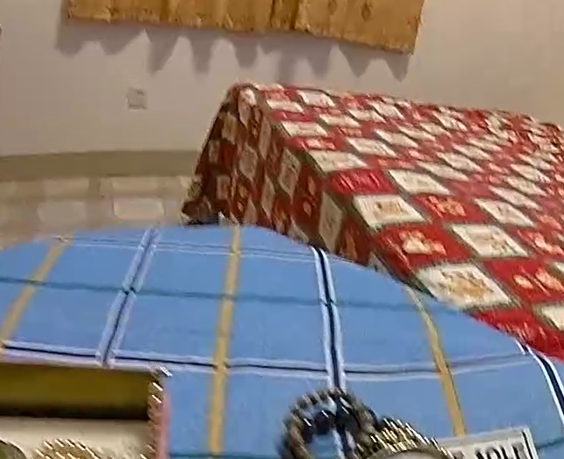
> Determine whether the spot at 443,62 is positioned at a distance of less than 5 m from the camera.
yes
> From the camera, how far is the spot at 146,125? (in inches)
89.3 in
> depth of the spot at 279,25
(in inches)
84.7 in
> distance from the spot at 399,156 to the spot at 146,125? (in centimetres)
157.2 cm
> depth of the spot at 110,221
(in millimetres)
1904 mm
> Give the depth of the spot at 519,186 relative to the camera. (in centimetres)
96.0 cm
